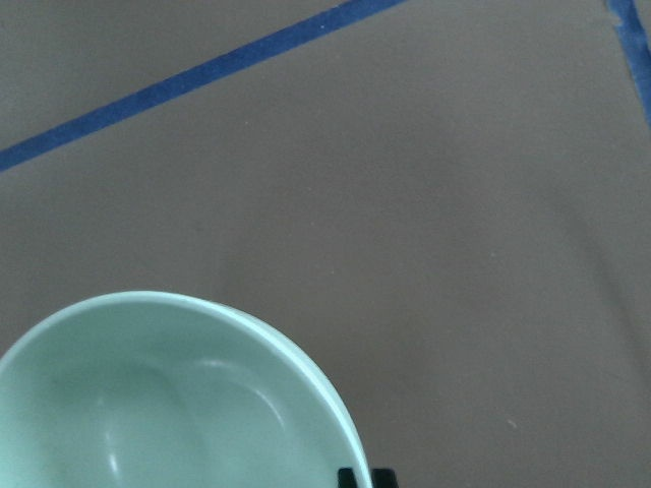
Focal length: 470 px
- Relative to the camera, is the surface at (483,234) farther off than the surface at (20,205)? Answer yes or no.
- no
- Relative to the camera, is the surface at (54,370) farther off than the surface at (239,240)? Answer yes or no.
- no
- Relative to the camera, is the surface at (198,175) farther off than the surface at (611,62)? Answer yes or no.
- yes
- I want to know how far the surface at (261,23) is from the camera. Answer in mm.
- 214 millimetres
